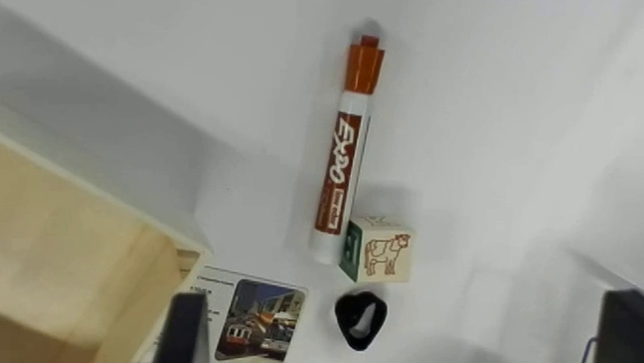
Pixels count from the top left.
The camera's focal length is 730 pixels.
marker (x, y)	[342, 155]
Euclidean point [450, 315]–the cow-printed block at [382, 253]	90 mm
